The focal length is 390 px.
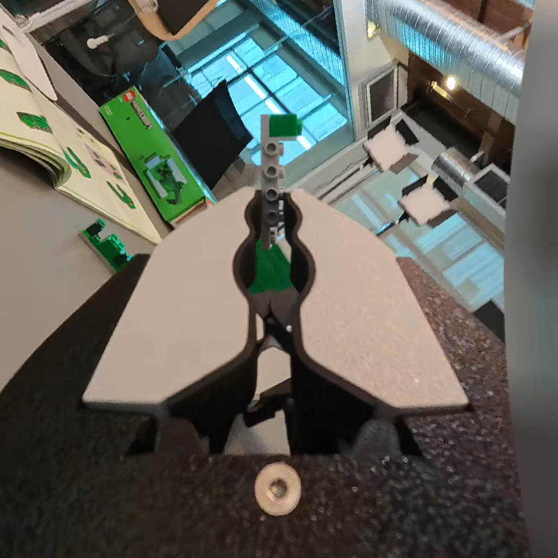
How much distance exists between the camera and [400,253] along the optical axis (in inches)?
182.30

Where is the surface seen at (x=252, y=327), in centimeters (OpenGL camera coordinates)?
(-0.5, -0.8, -7.9)

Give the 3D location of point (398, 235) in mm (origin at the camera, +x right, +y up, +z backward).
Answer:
(1451, 591, -4678)

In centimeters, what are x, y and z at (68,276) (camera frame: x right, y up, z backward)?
(-13.8, 0.6, -25.6)

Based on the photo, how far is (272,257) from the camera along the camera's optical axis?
0.794 metres

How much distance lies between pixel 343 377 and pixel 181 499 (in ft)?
0.103

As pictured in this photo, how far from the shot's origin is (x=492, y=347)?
77 mm

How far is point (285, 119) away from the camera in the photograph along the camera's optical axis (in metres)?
0.128

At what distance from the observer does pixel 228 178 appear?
4.593 metres

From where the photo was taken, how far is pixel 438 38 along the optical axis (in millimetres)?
2780

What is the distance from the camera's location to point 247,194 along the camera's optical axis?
0.386 feet

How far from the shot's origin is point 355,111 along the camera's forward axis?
4.282 meters

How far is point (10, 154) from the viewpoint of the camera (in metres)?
0.273
